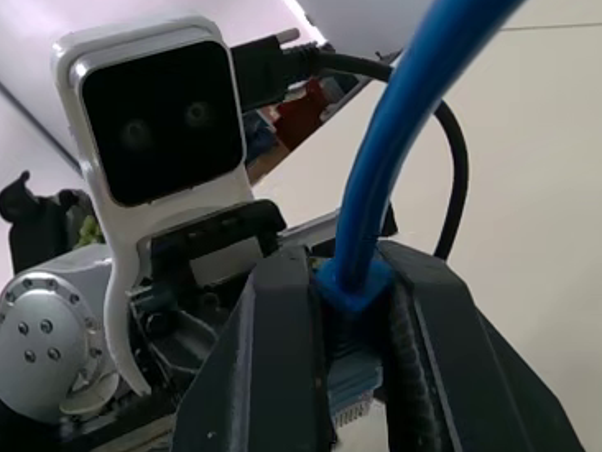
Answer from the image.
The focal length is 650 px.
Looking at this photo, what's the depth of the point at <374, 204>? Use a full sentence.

The image puts the point at <374, 204> at a depth of 7.3 centimeters.

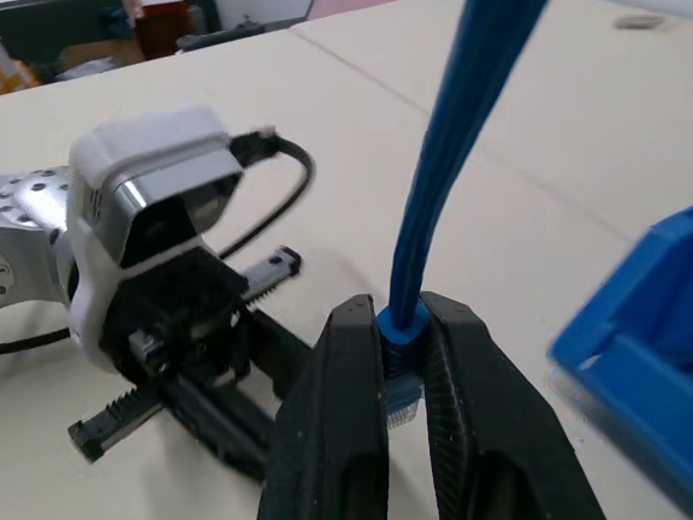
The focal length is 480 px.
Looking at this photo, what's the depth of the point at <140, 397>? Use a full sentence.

The image puts the point at <140, 397> at a depth of 16.9 centimeters.

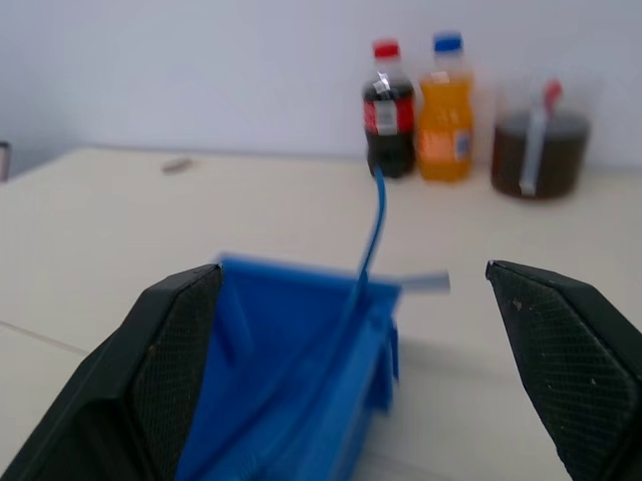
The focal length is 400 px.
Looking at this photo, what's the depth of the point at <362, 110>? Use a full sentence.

The image puts the point at <362, 110> at a depth of 55.7 centimeters.

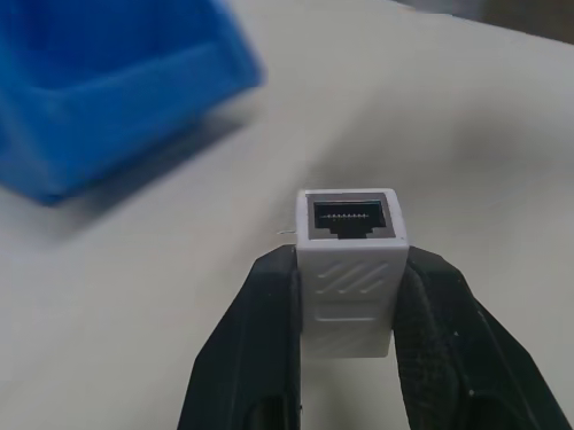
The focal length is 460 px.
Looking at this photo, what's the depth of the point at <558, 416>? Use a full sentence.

The image puts the point at <558, 416> at a depth of 5.7 centimeters.

